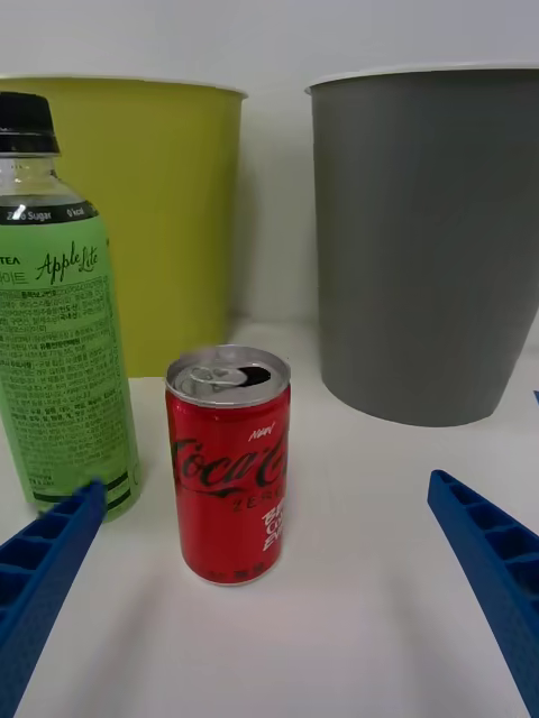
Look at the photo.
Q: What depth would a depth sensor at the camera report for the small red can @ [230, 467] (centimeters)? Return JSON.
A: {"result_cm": 17.5}
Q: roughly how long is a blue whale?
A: a big adult blue whale can reach around 30 metres long.
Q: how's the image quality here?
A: it's evenly lit and fairly clear, though a bit soft in the details.
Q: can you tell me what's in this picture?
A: a red coca-cola zero can and a green-labelled drink bottle stand on a white surface in front of a yellow-green bin and a gray bin, with blue gripper fingers at the edges.
